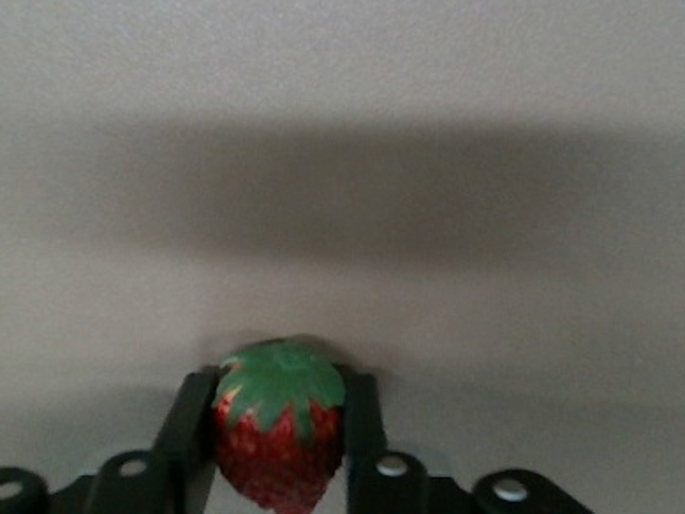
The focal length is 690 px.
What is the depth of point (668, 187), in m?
0.148
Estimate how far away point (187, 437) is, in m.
0.131
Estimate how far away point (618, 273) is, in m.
0.152
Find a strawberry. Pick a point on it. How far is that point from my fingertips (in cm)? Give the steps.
Where the fingertips would meet: pixel (277, 415), depth ≈ 16.4 cm
Strawberry: pixel (277, 403), depth ≈ 13.6 cm
Ahead = object depth - fingertip depth = 13.6 - 16.4 = -2.8 cm
Right of the fingertips ≈ 0.2 cm
Down from the fingertips ≈ -1.3 cm
Straight-line distance = √(ahead² + right² + down²) = √((-2.8)² + 0.2² + (-1.3)²) = 3.1 cm
